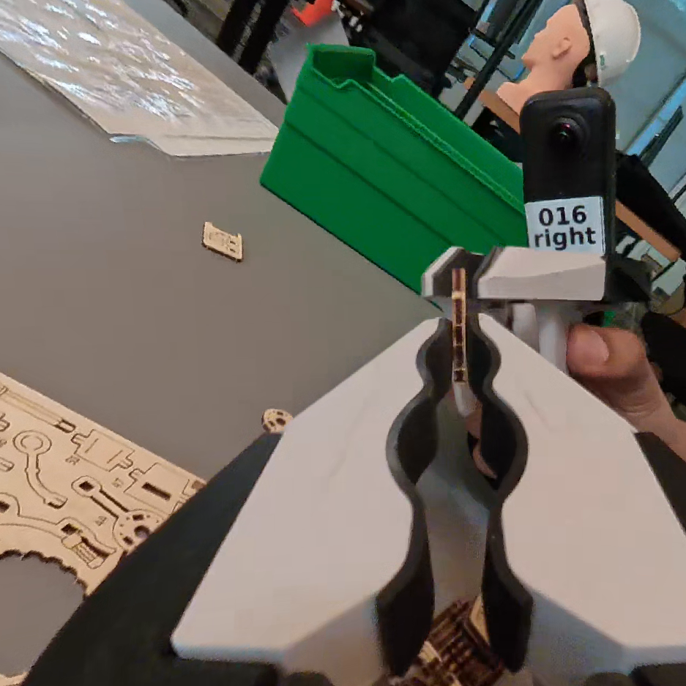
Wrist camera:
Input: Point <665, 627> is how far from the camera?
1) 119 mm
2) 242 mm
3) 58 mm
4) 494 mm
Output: 3)
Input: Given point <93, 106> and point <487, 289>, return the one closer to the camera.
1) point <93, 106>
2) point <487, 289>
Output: 2)
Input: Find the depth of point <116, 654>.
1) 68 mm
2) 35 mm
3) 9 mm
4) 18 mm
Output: 1)
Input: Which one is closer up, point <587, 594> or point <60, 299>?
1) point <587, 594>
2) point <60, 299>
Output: 1)
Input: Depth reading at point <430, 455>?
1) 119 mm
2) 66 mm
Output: 1)
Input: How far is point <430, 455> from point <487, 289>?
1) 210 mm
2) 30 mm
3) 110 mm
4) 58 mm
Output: 4)
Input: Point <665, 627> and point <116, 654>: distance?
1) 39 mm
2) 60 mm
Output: 2)
